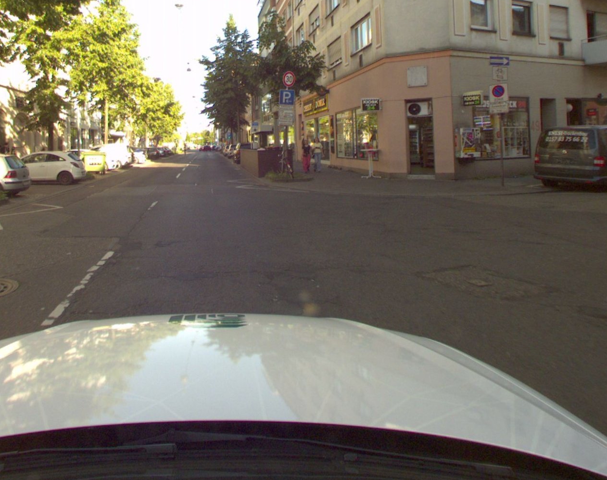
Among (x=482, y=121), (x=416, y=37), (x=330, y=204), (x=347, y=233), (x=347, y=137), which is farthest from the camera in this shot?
(x=347, y=137)

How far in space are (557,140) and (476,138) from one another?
2.44 meters

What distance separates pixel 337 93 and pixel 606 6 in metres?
11.6

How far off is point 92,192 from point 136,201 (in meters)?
4.58

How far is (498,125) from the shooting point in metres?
18.5

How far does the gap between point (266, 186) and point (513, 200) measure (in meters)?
8.25

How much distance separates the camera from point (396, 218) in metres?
10.2

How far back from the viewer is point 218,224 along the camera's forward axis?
30.3 feet

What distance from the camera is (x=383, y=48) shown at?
1763cm

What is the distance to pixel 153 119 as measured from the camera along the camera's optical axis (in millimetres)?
45702

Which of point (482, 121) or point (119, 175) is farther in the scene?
point (119, 175)

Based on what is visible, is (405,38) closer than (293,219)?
No

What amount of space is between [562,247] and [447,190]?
7951 millimetres

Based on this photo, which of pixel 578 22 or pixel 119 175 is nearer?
pixel 578 22

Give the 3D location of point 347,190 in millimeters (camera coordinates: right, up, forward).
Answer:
(1315, 1614, 15902)

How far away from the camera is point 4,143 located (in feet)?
83.1

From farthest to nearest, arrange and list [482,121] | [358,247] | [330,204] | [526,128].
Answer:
[482,121], [526,128], [330,204], [358,247]

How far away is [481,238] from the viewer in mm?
8451

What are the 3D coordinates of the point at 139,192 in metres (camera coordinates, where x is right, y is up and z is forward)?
(-5.65, 1.47, 15.39)

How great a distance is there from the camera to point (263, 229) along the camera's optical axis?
342 inches

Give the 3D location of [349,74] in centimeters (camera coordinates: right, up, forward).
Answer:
(212, 752, 2166)

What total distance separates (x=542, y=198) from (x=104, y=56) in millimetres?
17723

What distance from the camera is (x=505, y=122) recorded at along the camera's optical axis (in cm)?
1905
